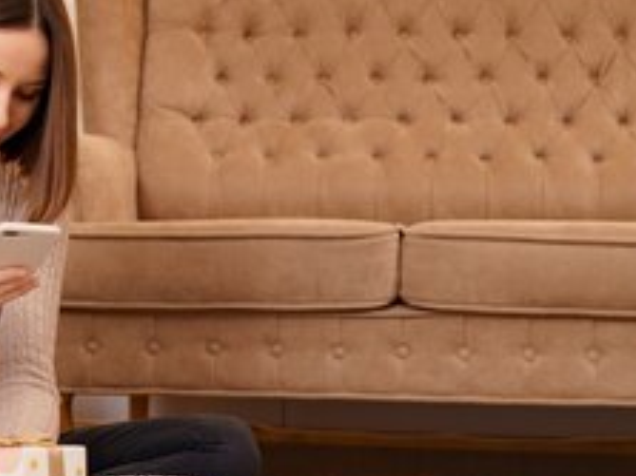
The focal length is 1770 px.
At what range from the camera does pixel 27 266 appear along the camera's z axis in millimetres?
2025

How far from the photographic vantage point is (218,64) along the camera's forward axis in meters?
3.75

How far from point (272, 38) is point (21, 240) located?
1.88 meters

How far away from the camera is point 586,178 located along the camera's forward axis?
3.66 metres

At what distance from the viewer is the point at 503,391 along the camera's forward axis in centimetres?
311

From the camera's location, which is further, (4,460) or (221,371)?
(221,371)

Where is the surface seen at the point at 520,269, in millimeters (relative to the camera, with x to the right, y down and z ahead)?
(343, 54, 3069)

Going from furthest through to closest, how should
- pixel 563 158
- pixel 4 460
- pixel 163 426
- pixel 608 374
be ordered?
1. pixel 563 158
2. pixel 608 374
3. pixel 163 426
4. pixel 4 460

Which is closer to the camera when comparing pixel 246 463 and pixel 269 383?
pixel 246 463

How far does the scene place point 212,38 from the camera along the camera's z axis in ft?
12.3

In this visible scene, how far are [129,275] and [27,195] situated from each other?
2.73 feet

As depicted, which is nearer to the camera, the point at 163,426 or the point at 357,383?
the point at 163,426

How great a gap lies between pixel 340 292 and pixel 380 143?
0.70 metres

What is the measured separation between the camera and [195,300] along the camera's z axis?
3.08m

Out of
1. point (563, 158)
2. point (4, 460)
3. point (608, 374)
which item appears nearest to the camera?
point (4, 460)

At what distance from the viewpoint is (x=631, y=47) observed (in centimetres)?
375

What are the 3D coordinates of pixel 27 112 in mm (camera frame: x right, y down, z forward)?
(-352, -152, 2123)

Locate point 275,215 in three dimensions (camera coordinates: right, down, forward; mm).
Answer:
(-88, -47, 3637)

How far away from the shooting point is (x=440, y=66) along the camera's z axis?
148 inches

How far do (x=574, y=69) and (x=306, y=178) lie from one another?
1.98 ft

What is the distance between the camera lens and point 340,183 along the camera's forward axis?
12.0ft

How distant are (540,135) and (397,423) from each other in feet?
2.34

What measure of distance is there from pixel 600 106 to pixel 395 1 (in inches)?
18.8
